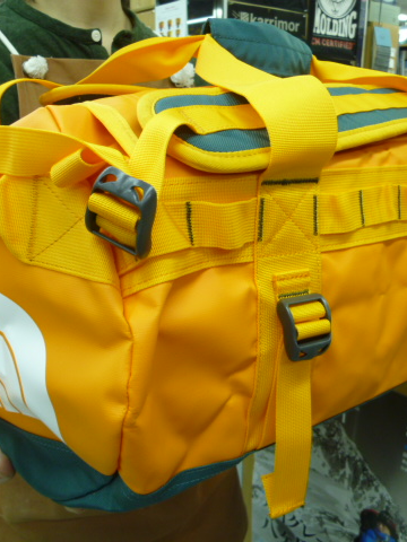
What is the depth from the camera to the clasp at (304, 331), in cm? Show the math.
Edge pixels: (304, 294), (304, 360)
Real size across the view ≈ 6.2 cm
Size in pixels = 360 - 294 = 66 px
Focal length ≈ 520 px
Depth = focal length × real size / size in pixels = 520 × 6.2 / 66 = 48.8 cm
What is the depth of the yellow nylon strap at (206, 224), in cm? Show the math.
Edge pixels: (167, 211), (257, 207)
Real size across the view ≈ 7.4 cm
Size in pixels = √((257 - 167)² + (211 - 207)²) = 90 px
Depth = focal length × real size / size in pixels = 520 × 7.4 / 90 = 42.8 cm
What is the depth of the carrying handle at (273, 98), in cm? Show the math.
Edge pixels: (207, 36), (292, 182)
Real size across the view ≈ 18.0 cm
Size in pixels = √((292 - 207)² + (182 - 36)²) = 169 px
Depth = focal length × real size / size in pixels = 520 × 18.0 / 169 = 55.4 cm
